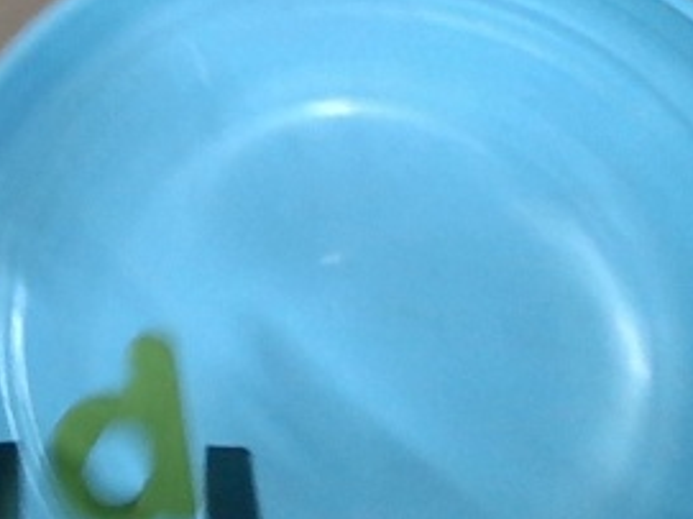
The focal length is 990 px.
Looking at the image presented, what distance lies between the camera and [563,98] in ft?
0.66

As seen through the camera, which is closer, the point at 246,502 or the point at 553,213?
the point at 246,502

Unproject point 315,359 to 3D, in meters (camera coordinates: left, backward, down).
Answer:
(0.007, -0.222, 0.022)

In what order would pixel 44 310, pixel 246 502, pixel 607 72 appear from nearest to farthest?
pixel 246 502 < pixel 607 72 < pixel 44 310

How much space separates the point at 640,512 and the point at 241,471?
0.10 metres

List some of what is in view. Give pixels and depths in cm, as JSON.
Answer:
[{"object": "blue plate", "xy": [494, 180], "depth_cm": 21.0}]

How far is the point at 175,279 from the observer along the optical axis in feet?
0.72

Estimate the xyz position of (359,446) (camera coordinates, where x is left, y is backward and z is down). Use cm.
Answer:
(-0.2, -22.6, 4.0)

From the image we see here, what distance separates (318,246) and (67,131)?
0.196 feet

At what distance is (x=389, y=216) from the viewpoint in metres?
0.21

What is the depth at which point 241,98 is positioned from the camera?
8.24 inches

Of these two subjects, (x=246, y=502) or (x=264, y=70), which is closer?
(x=246, y=502)

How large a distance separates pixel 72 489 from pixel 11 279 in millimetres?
51

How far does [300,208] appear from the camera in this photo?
0.21 meters

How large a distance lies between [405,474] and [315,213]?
6.0cm

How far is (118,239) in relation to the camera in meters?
0.22

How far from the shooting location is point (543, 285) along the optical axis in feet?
0.70

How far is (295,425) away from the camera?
226 mm
